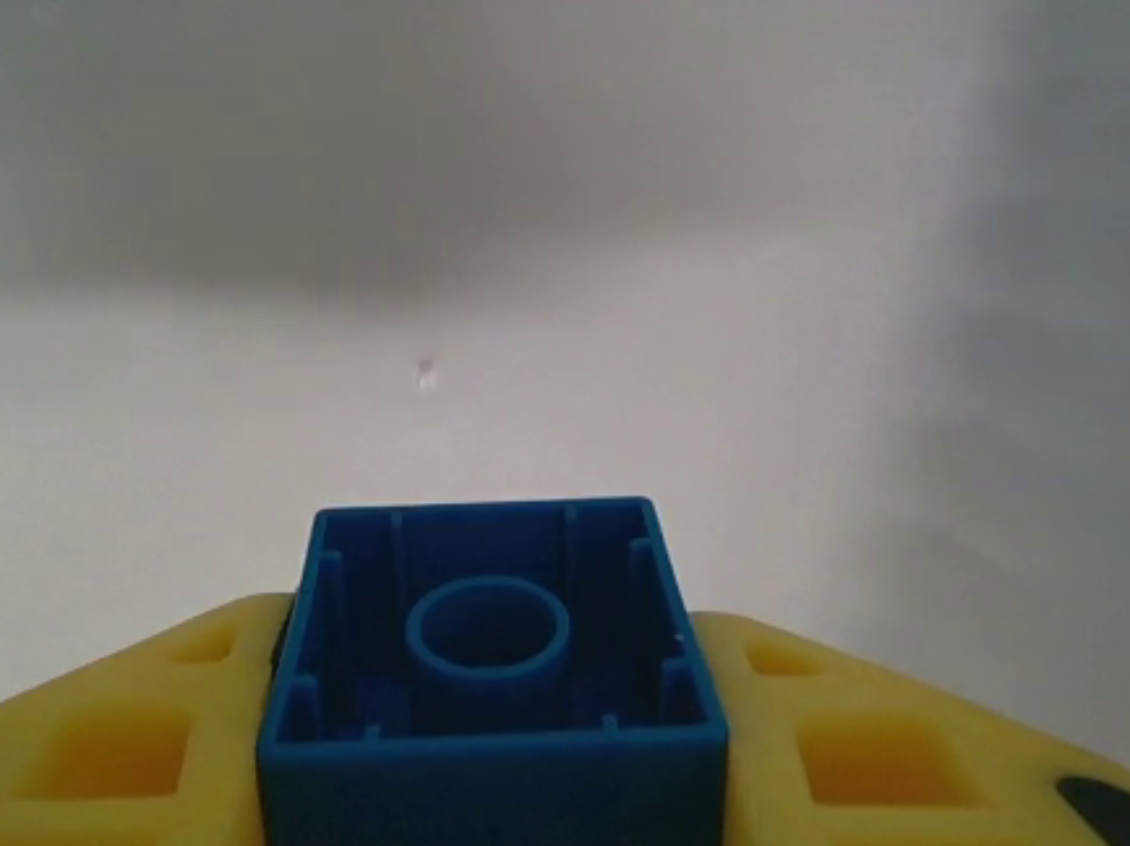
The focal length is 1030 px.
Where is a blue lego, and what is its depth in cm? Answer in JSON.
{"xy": [562, 706], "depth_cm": 8.4}
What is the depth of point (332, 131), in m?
0.127
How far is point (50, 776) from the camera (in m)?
0.063
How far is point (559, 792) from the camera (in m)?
0.071
